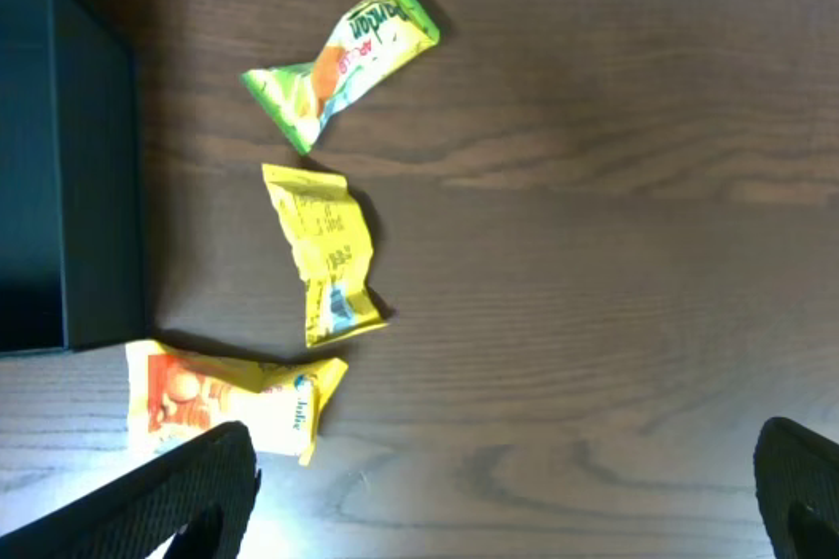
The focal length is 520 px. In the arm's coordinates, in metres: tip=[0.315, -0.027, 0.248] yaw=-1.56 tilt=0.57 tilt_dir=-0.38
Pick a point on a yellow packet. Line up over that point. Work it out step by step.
Yellow packet: at (195, 390)
Going straight down, the gripper lands at: (406, 357)
Error right in the image ≈ -0.119 m
Error up in the image ≈ -0.016 m
Image right, in the arm's axes = (cos(yaw), sin(yaw)) = (cos(-1.56), sin(-1.56)) = (0.011, -1.000)
Image up, in the arm's axes = (-sin(yaw), cos(yaw)) = (1.000, 0.011)
Move = error right × image right + error up × image up = -0.119 × (0.011, -1.000) + (-0.016) × (1.000, 0.011) = (-0.017, 0.119) m
New position = tip + move = (0.315, -0.027) + (-0.017, 0.119) = (0.298, 0.092) m
Distance to move = √((-0.017)² + 0.119²) = 0.120 m
Lined up already (within 0.02 m)? 0.120 ≥ 0.02, so no
